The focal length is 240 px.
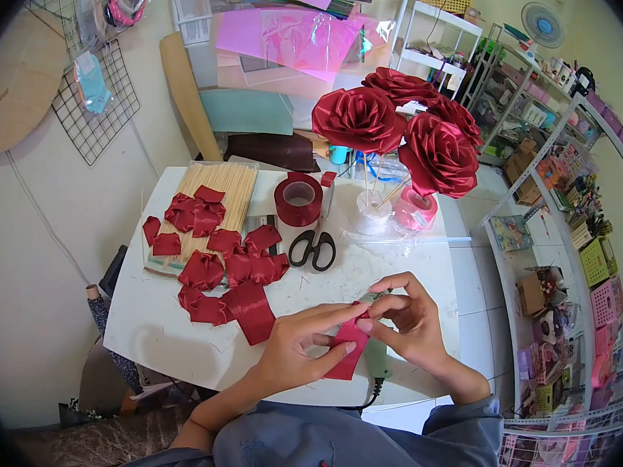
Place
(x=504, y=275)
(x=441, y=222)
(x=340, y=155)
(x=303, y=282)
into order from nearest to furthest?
(x=303, y=282)
(x=441, y=222)
(x=504, y=275)
(x=340, y=155)

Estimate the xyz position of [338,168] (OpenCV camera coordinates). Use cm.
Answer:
(16.3, -39.3, 140.8)

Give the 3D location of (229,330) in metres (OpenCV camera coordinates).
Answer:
(-0.118, 0.139, 0.311)

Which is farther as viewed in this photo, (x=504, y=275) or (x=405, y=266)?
(x=504, y=275)

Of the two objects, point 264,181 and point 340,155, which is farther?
point 340,155

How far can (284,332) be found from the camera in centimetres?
19.0

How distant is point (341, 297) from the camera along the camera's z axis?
346mm

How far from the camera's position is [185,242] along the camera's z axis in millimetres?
355

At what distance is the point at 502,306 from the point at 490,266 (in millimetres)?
241

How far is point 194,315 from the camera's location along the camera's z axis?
1.015 ft

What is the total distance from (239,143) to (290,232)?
1178mm

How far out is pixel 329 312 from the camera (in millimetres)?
202

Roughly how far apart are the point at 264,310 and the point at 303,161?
1.184 metres

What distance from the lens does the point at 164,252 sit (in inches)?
13.14

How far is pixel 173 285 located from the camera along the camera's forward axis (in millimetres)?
331

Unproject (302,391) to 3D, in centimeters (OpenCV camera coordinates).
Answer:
(-1.3, 21.8, 28.0)

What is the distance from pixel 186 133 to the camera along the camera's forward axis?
1.106 meters

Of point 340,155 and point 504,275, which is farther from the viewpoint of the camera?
point 340,155

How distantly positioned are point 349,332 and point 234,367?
0.604 feet

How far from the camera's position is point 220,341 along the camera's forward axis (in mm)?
301

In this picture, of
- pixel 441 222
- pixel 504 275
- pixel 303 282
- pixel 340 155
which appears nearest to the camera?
pixel 303 282

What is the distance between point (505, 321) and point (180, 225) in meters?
1.420

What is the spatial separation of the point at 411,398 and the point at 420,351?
0.515ft
